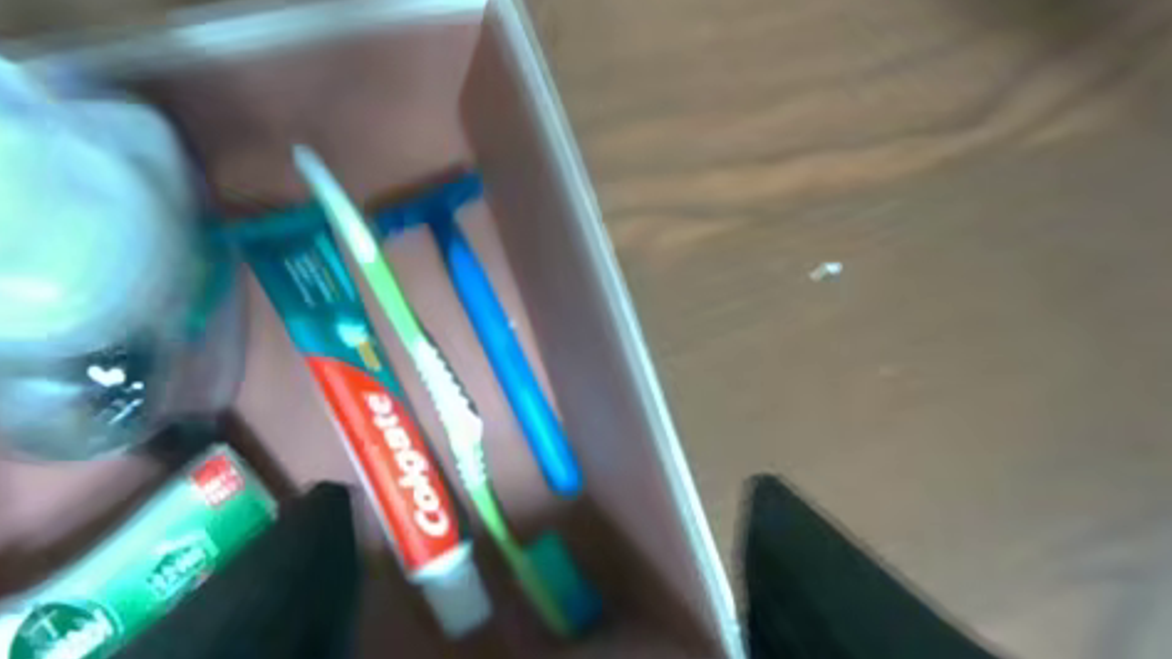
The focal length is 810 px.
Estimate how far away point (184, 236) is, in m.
0.17
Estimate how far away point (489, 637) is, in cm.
25.7
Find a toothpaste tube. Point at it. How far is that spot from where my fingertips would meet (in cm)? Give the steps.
Where the fingertips would meet: pixel (519, 519), depth ≈ 9.5 cm
Toothpaste tube: pixel (288, 246), depth ≈ 25.9 cm
Ahead = object depth - fingertip depth = 25.9 - 9.5 = 16.4 cm
Right of the fingertips ≈ -7.6 cm
Down from the fingertips ≈ -3.0 cm
Distance = √(ahead² + right² + down²) = √(16.4² + (-7.6)² + (-3.0)²) = 18.3 cm
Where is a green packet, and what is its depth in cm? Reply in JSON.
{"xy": [58, 628], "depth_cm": 20.5}
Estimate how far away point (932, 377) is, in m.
0.32
